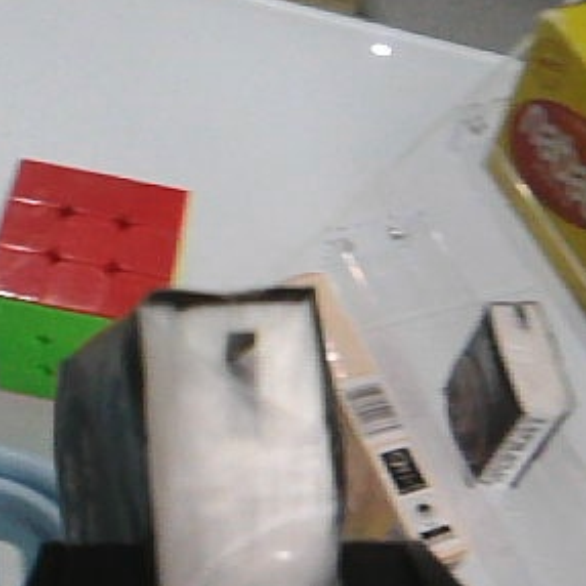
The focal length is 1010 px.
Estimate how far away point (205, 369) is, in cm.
9.8
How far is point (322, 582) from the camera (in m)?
0.099
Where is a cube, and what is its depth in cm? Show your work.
Location: (87, 242)
Opposite edges: (52, 397), (99, 172)
Apparent size = sqrt((99 - 52)**2 + (397 - 172)**2) = 230 px
Physical size ~ 12.0 cm
Depth = focal length * physical size / apparent size = 1010 * 12.0 / 230 = 52.7 cm
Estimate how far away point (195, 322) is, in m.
0.099
